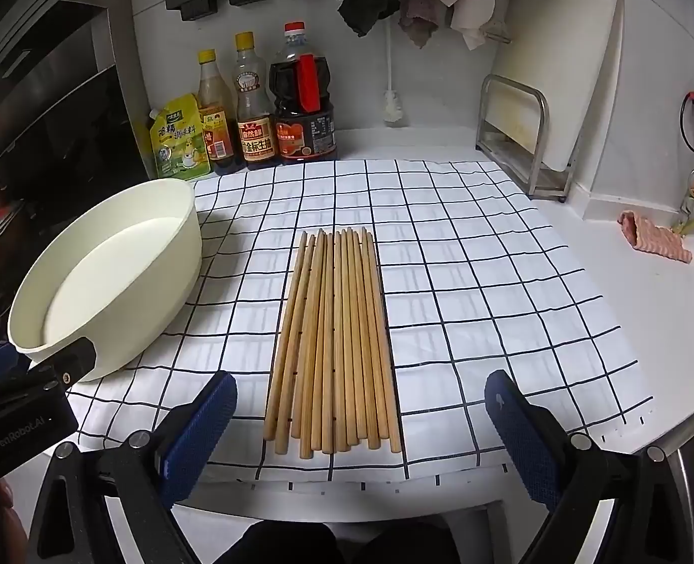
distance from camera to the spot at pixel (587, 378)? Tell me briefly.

Looks like 18.7 cm.

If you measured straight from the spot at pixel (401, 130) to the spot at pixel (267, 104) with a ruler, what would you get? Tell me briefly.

25.3 cm or so.

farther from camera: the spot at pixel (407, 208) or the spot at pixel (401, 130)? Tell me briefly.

the spot at pixel (401, 130)

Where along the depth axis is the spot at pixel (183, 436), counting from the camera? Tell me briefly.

I'd estimate 6.8 cm.

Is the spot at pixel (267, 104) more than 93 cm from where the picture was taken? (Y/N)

N

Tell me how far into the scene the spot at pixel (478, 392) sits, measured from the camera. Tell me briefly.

Around 19.8 cm.

